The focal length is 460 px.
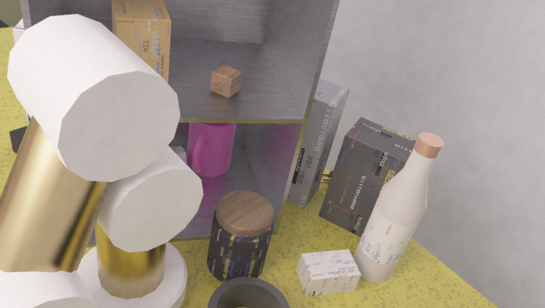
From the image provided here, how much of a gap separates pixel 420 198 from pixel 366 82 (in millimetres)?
639

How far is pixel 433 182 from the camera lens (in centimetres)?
109.0

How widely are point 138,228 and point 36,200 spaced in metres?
0.105

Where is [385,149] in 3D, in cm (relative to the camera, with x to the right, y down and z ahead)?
(15.6, -0.7, 63.9)

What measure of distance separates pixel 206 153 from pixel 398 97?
562 millimetres

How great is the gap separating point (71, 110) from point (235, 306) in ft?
1.165

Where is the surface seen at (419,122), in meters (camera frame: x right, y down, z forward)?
(0.344, -0.073, 1.073)

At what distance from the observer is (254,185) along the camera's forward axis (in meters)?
0.766

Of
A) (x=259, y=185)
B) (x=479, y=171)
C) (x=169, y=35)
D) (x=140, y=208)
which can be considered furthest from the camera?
(x=479, y=171)

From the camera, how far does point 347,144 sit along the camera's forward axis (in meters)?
0.655

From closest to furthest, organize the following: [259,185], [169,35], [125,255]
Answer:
1. [125,255]
2. [169,35]
3. [259,185]

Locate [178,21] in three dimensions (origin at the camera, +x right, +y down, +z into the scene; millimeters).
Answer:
(-139, -196, 679)

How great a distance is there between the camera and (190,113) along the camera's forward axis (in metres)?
0.536

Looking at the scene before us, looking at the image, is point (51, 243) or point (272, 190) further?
point (272, 190)

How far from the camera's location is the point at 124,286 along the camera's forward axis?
510mm

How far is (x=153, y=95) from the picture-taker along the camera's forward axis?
35.7cm

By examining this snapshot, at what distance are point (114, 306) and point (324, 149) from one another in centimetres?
35.8

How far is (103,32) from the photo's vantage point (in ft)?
1.261

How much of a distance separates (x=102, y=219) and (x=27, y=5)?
8.01 inches

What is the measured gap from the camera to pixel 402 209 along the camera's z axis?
57.4 centimetres

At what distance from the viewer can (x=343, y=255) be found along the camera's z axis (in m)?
0.635

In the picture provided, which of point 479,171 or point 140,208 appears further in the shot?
point 479,171

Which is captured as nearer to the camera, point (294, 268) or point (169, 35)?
point (169, 35)
